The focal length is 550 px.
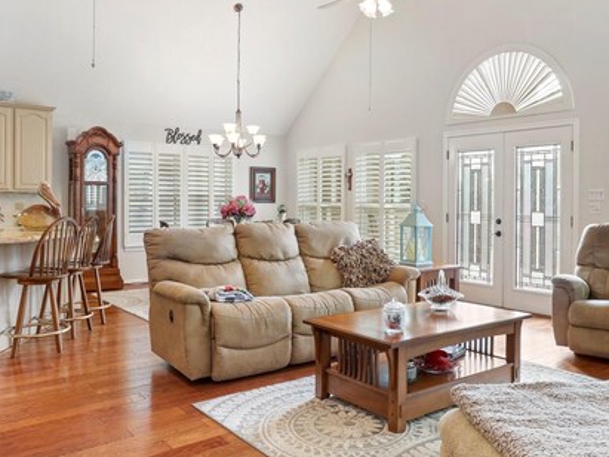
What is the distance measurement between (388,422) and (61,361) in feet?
8.94

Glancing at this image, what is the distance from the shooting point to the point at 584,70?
522cm

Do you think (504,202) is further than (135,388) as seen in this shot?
Yes

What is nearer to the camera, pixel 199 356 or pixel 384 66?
pixel 199 356

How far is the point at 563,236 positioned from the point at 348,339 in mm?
3356

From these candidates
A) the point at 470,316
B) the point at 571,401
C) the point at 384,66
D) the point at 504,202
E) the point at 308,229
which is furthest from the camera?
the point at 384,66

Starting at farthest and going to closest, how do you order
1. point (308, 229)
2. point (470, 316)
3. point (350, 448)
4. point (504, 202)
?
point (504, 202) → point (308, 229) → point (470, 316) → point (350, 448)

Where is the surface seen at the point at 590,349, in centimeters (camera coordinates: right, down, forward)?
(221, 93, 416)

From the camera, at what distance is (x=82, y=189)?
24.4ft

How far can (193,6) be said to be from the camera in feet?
22.1

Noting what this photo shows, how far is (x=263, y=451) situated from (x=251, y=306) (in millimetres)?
1222

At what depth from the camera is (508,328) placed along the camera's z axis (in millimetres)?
3446

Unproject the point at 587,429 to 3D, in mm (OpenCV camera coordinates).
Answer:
(760, 539, 1454)

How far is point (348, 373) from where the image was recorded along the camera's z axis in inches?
130

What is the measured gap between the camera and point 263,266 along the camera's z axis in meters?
4.56

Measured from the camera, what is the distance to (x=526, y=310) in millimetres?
5883

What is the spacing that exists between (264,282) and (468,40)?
387cm

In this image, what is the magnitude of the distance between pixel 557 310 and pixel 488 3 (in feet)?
11.7

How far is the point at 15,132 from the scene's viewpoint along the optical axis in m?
6.83

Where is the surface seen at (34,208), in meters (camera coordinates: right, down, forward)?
(-2.50, -0.19, 5.32)

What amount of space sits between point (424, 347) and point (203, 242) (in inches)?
80.9

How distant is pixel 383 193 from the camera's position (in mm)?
7532

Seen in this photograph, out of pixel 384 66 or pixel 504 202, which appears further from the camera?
pixel 384 66
